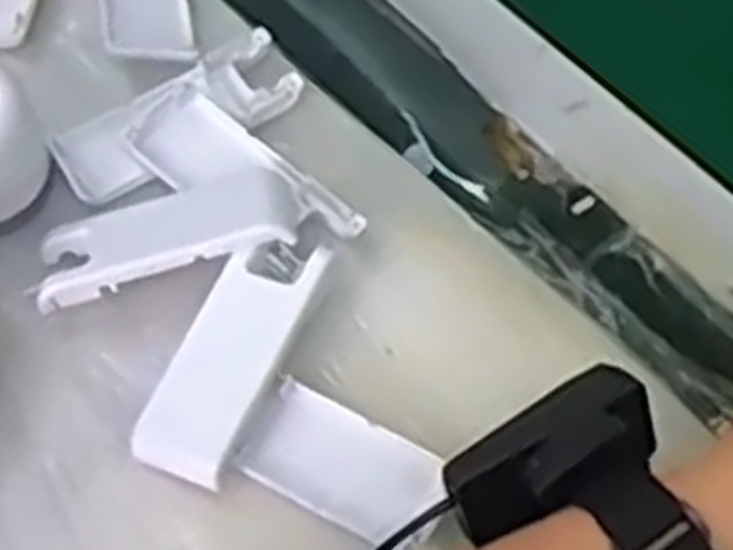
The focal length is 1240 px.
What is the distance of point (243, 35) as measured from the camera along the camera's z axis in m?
0.544

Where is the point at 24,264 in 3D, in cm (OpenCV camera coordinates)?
(-13.8, -0.4, 50.2)

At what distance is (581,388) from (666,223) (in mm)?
124

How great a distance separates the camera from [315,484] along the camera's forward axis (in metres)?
0.437

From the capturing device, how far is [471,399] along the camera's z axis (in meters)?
0.466

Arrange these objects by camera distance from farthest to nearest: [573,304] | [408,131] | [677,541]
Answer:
[408,131]
[573,304]
[677,541]

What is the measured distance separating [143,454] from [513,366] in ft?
0.463

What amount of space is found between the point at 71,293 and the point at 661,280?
0.231 metres

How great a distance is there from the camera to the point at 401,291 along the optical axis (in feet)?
1.580

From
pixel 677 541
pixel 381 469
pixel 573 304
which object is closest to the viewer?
pixel 677 541

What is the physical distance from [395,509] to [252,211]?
13.4cm

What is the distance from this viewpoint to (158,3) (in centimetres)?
55.8

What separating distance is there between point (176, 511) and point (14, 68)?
0.778 ft

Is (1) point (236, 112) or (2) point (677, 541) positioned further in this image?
(1) point (236, 112)

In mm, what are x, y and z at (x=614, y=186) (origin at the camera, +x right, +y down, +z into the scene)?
(100, -36, 510)

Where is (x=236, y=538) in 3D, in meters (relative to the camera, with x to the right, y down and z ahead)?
(-0.046, 0.093, 0.433)

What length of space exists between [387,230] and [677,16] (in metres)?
0.189

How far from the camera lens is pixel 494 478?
1.248ft

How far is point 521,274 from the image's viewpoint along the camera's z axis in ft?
1.595

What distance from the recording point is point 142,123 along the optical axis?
1.707 ft

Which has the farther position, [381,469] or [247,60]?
[247,60]

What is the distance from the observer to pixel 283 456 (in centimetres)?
44.4
